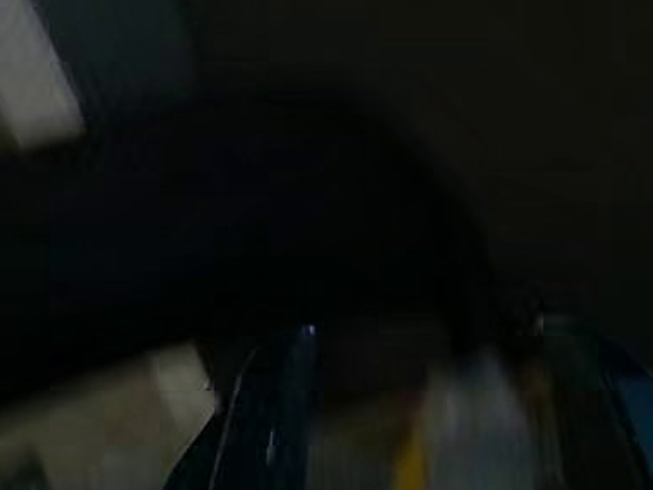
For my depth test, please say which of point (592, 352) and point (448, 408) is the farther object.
Point (448, 408)
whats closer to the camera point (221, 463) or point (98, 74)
Point (221, 463)
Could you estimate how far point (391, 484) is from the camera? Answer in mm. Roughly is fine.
About 381 mm
